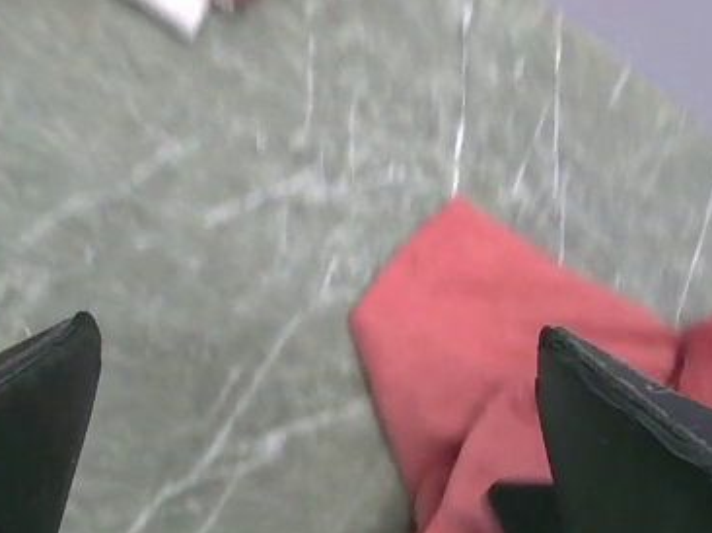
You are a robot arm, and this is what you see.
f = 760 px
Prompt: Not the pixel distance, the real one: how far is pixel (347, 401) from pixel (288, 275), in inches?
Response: 3.3

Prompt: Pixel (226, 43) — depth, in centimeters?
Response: 47.3

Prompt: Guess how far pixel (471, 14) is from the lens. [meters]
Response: 0.604

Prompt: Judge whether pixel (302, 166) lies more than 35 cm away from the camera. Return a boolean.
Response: true

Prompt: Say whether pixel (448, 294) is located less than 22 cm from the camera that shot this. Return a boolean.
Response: false

